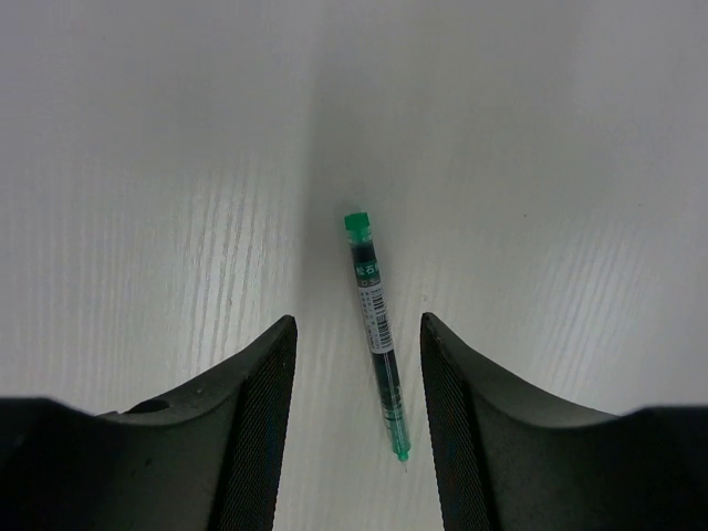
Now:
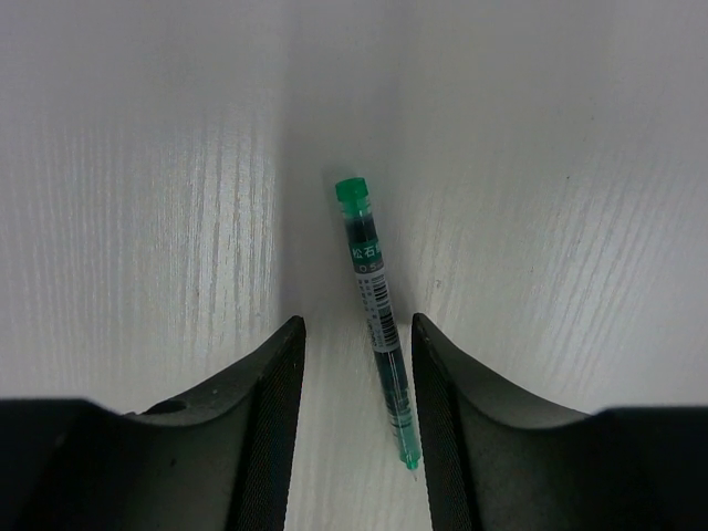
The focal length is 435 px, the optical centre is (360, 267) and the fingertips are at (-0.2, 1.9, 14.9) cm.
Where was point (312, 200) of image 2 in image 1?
[326, 229]
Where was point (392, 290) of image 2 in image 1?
[387, 301]
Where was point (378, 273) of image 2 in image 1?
[376, 287]
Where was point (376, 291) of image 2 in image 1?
[375, 302]
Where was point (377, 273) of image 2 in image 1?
[376, 287]
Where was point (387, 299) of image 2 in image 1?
[383, 308]
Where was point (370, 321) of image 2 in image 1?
[369, 326]
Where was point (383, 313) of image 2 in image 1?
[380, 320]
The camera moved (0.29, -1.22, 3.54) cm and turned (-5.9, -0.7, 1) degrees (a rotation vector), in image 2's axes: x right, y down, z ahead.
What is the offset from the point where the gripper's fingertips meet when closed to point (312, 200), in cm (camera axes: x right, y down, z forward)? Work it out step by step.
In image 1: (326, 229)
Lens distortion: small
Without the rotation = (326, 229) rotated by (5.9, 0.7, -1) degrees = (330, 184)
Disparity in x = 330 - 312 = 18 px
Pixels from centre = 330 - 360 = -30 px
Depth = (focal length * move right - pixels from centre * move ahead) / disparity = (435 * 0.29 - (-30) * 3.54) / 18 = (126.15 - (-106.2)) / 18 = 232.35 / 18 = 12.9 cm
Right of the camera = (x - centre x) * depth / focal length = (312 - 360) * 12.9 / 435 = -1.4 cm
Down from the camera = (y - centre y) * depth / focal length = (200 - 267) * 12.9 / 435 = -2.0 cm
From the fingertips = (right, down, depth) - fingertips = (-1.4, -2.0, 12.9) - (-0.2, 1.9, 14.9) = (-1.2, -3.9, -2.0) cm
Between the fingers? no
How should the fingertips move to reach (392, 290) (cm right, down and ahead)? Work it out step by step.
In image 1: (387, 301)
Lens distortion: small
Without the rotation = (387, 301) rotated by (5.9, 0.7, -1) degrees = (392, 256)
Disparity in y = 256 - 290 = -34 px
Pixels from centre = 256 - 267 = -11 px
Depth = (focal length * move down - pixels from centre * move ahead) / disparity = (435 * (-1.22) - (-11) * 3.54) / (-34) = (-530.7 - (-38.94)) / (-34) = -491.76 / (-34) = 14.5 cm
Right of the camera = (x - centre x) * depth / focal length = (392 - 360) * 14.5 / 435 = 1.1 cm
Down from the camera = (y - centre y) * depth / focal length = (290 - 267) * 14.5 / 435 = 0.8 cm
From the fingertips = (right, down, depth) - fingertips = (1.1, 0.8, 14.5) - (-0.2, 1.9, 14.9) = (1.3, -1.1, -0.4) cm
Between the fingers? maybe
